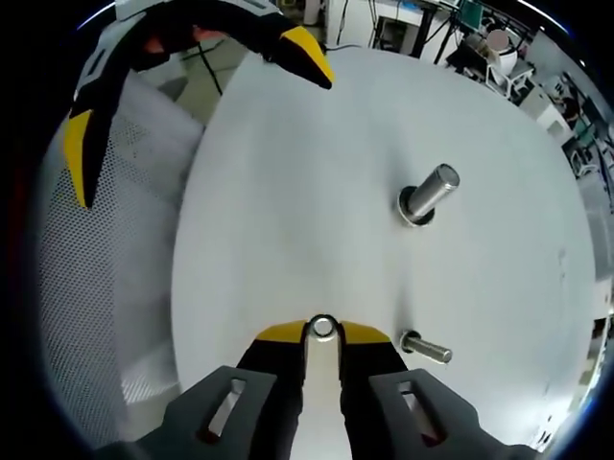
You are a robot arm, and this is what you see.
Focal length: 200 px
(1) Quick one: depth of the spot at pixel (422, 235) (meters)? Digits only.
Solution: 0.162
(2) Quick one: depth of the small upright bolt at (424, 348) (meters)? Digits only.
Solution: 0.103
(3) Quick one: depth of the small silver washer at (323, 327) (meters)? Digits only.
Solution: 0.125
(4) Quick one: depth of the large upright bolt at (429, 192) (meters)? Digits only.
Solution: 0.122
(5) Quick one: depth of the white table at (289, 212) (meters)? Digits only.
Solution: 0.168
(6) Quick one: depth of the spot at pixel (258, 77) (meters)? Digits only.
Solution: 0.235
